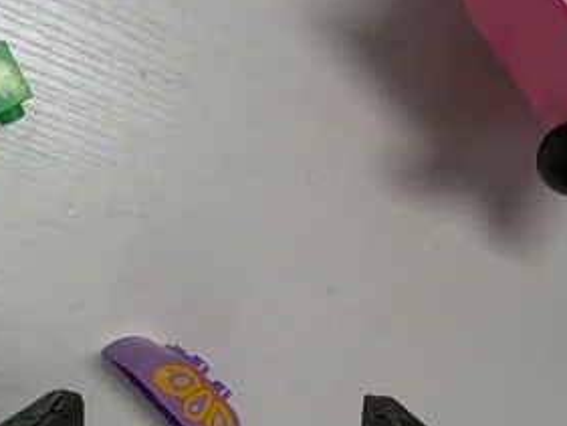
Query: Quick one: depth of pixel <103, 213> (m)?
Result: It's about 0.309 metres away.
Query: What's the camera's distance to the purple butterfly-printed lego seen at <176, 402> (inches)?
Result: 11.8 inches, roughly.
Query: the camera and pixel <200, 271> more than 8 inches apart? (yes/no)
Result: yes
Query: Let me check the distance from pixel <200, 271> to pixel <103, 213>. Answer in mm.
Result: Just about 50 millimetres.
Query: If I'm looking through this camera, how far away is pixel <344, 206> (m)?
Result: Close to 0.377 metres.
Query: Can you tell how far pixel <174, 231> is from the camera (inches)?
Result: It's about 12.9 inches away.
